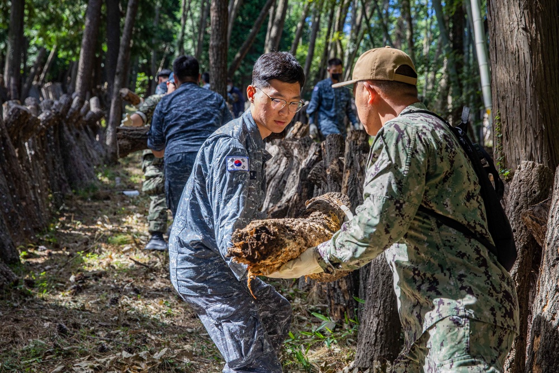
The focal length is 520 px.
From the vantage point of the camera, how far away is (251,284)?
3021 mm

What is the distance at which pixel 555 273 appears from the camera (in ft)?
9.14

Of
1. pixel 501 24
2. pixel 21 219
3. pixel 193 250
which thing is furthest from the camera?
pixel 21 219

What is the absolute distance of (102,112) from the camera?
45.0 ft

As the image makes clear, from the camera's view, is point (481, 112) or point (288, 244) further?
point (481, 112)

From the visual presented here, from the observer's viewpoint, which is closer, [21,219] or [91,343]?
[91,343]

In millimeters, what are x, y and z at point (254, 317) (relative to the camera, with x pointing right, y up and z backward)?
(-134, -690, -2746)

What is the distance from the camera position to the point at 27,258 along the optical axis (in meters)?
6.29

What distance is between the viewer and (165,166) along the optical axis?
5.24 metres

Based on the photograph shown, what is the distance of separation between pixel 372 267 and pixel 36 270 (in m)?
4.03

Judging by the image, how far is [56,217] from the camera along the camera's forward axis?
26.7 ft

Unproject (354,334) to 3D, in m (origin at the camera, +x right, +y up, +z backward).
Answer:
(0.65, -1.29, -4.52)

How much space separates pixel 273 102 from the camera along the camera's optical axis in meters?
2.77

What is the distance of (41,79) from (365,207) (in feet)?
97.1

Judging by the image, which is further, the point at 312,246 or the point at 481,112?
the point at 481,112

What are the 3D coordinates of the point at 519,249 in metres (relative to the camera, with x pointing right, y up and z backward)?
(1.47, -0.38, -3.18)

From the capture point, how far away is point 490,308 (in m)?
1.99

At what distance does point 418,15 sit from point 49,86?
1516 cm

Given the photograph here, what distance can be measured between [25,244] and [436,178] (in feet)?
19.4

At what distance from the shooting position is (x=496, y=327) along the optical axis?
6.55 ft

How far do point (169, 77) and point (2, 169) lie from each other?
9.61ft

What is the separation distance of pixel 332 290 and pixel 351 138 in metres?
1.40

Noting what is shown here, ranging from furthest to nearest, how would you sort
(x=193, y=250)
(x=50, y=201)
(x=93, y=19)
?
(x=93, y=19) > (x=50, y=201) > (x=193, y=250)
